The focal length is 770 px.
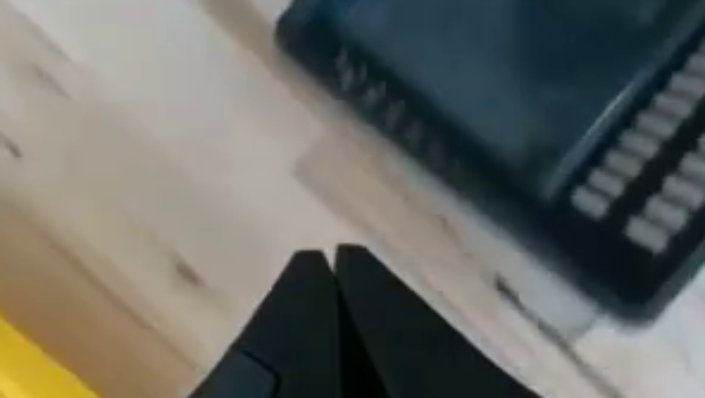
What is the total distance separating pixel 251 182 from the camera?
0.268m

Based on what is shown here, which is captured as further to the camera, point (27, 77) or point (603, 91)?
point (603, 91)

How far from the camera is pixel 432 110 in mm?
266

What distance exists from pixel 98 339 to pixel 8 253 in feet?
0.150

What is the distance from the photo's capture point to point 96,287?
26.7 centimetres

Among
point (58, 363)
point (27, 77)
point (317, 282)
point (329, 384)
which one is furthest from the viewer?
point (58, 363)

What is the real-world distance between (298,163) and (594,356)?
0.461ft

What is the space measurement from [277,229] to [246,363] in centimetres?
20.7

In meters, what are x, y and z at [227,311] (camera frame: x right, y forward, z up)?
(-0.047, 0.280, -0.041)

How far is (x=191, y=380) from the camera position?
11.20 inches

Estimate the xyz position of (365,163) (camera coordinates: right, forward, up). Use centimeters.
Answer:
(0.4, 27.4, 1.3)

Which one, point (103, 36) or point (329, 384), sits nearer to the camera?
point (329, 384)

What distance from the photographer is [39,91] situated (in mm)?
244

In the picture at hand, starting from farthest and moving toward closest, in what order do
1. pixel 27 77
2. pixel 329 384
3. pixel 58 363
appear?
pixel 58 363, pixel 27 77, pixel 329 384

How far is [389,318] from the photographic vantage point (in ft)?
0.266

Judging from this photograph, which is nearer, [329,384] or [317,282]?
[329,384]

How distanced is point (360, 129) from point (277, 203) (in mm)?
40

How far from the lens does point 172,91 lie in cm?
25.4

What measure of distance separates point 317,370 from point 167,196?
0.205 m

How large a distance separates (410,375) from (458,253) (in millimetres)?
223

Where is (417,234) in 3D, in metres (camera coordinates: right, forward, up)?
(0.023, 0.286, -0.013)

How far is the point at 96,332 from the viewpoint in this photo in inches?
10.70

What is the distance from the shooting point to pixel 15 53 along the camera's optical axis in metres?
0.239
